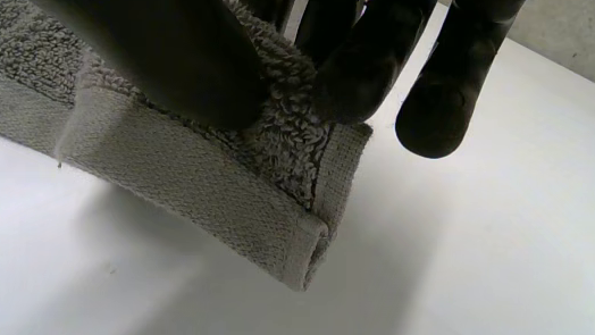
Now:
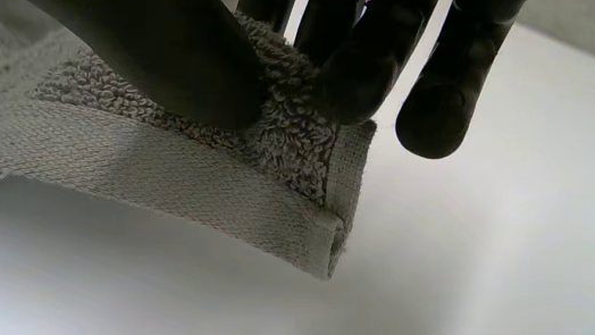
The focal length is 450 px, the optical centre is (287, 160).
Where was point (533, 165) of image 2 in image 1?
[503, 133]
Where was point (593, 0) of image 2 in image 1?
[544, 0]
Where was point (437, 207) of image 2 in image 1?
[411, 160]
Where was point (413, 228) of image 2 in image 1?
[386, 179]
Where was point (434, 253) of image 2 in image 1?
[410, 206]
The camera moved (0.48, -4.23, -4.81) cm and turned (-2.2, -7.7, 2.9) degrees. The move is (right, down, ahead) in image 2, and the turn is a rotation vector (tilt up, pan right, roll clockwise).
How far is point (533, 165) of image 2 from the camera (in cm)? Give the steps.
In image 1: (503, 133)
Lens distortion: small
Corrected for the turn = (503, 133) rotated by (2.2, 7.7, -2.9) degrees = (582, 99)
Disparity in y = 99 - 165 = -66 px
Pixels from centre = 99 - 160 = -61 px
Depth = (focal length * move down - pixels from centre * move ahead) / disparity = (450 * (-4.23) - (-61) * (-4.81)) / (-66) = (-1903.5 - 293.41) / (-66) = -2196.91 / (-66) = 33.3 cm
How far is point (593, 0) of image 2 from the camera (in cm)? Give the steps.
In image 1: (544, 0)
Lens distortion: small
Corrected for the turn = (544, 0) rotated by (2.2, 7.7, -2.9) degrees = (626, -52)
Disparity in y = -52 - 0 = -52 px
Pixels from centre = -52 - 160 = -212 px
Depth = (focal length * move down - pixels from centre * move ahead) / disparity = (450 * (-4.23) - (-212) * (-4.81)) / (-52) = (-1903.5 - 1019.72) / (-52) = -2923.22 / (-52) = 56.2 cm
